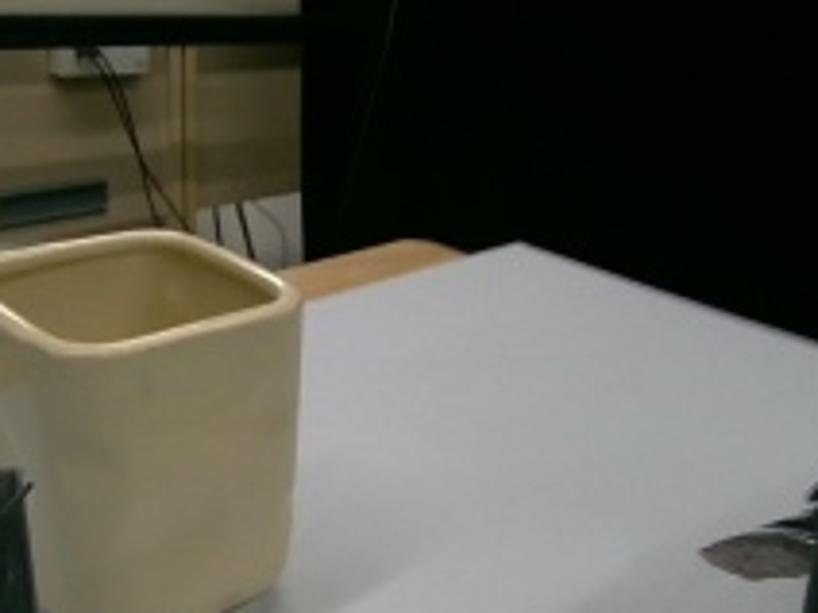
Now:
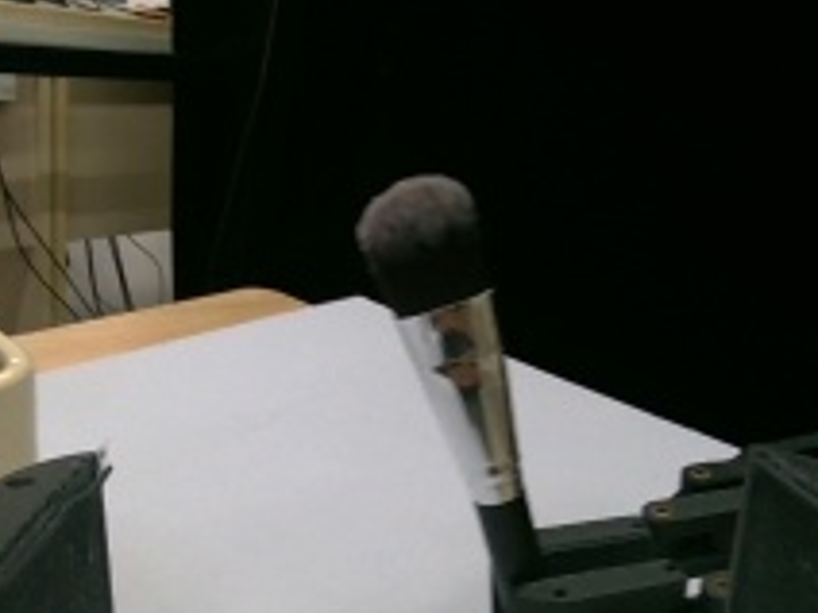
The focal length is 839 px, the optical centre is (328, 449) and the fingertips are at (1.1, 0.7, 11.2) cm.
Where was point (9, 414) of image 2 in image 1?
[286, 340]
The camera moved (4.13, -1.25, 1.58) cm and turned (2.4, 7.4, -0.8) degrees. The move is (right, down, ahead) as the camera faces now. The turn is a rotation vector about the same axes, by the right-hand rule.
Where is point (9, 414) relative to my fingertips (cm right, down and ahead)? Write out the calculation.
In image 1: (286, 340)
Lens distortion: small
Corrected for the turn = (286, 340) rotated by (-2.4, -7.4, 0.8) degrees = (178, 373)
Disparity in x = 178 − 9 = 169 px
Pixels from centre = 178 − 328 = -150 px
Depth = (focal length × move right − pixels from centre × move ahead) / disparity = (839 × 4.13 − (-150) × 1.58) / 169 = (3465.07 − (-237)) / 169 = 3702.07 / 169 = 21.9 cm
Right of the camera = (x − centre x) × depth / focal length = (9 − 328) × 21.9 / 839 = -8.3 cm
Down from the camera = (y − centre y) × depth / focal length = (414 − 449) × 21.9 / 839 = -0.9 cm
From the fingertips = (right, down, depth) − fingertips = (-8.3, -0.9, 21.9) − (1.1, 0.7, 11.2) = (-9.4, -1.6, 10.7) cm
Would closing now pinch that exact spot? no
